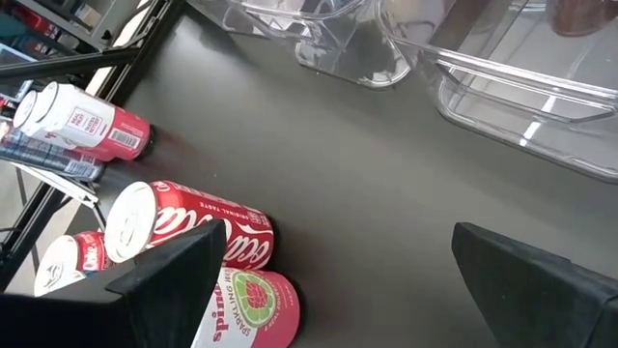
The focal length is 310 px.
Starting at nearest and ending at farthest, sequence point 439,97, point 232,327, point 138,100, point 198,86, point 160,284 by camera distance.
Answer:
point 160,284 → point 232,327 → point 439,97 → point 198,86 → point 138,100

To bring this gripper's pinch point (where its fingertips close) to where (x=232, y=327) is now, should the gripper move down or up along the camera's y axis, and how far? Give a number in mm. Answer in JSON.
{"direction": "down", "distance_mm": 73}

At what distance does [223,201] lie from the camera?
253 mm

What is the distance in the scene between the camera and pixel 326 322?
0.243m

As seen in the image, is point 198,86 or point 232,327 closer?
point 232,327

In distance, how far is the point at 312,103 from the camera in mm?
320

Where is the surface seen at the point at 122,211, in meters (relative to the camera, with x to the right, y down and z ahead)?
(-0.130, 0.024, 0.214)

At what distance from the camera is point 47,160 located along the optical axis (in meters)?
0.455

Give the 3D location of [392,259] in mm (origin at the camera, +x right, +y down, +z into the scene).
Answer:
(61, 62, 232)

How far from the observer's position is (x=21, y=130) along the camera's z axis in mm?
411

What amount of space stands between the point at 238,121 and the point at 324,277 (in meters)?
0.214

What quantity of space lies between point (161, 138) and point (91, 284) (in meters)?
0.435

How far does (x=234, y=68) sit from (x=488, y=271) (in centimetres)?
39.4

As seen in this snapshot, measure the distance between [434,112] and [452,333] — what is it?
0.159 metres

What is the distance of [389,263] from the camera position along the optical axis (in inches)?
9.12

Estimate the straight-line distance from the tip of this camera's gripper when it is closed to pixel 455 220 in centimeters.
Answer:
14.1

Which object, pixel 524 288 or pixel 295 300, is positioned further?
pixel 295 300

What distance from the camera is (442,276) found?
0.210 metres

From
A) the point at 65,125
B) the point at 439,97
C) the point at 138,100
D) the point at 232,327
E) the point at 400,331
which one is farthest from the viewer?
the point at 138,100

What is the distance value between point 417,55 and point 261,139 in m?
0.208

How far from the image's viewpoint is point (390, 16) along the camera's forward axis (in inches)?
6.94

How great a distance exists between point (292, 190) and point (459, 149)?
5.87 inches

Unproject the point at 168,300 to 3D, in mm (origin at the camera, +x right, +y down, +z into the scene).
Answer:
(-33, 29, 71)

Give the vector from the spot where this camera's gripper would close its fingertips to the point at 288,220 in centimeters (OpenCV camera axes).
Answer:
(-3.1, 2.3, 18.2)

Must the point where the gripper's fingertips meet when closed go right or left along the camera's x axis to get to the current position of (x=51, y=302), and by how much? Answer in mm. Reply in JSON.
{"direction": "left", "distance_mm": 46}

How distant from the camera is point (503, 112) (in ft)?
0.726

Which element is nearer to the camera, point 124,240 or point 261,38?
point 124,240
